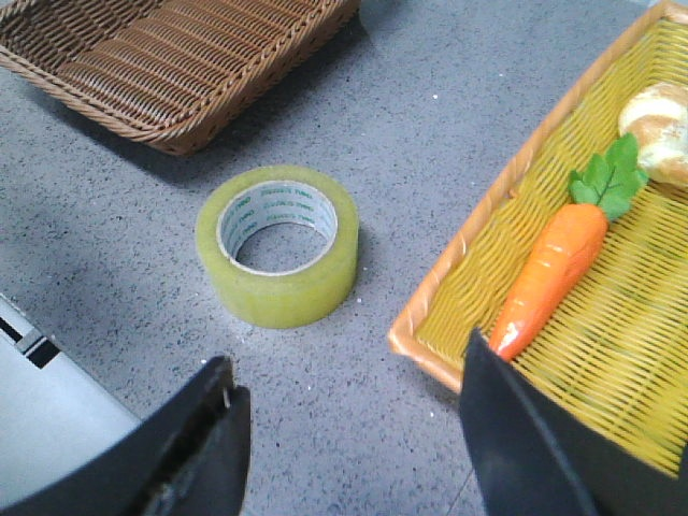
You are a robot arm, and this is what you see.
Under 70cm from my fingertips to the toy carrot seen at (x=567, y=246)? yes
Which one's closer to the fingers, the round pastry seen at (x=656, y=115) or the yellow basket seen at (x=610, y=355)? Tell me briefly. The yellow basket — that one's closer.
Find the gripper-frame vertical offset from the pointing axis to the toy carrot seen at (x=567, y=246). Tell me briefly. It's 5.3cm down in the gripper's frame.
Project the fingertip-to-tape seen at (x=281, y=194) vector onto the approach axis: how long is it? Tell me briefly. About 28.1cm along the axis.
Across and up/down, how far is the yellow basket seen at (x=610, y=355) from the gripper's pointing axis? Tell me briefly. Go 16.8cm right and 11.6cm down.
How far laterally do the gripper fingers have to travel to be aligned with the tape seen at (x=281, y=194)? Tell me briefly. About 4.9cm left, I think.
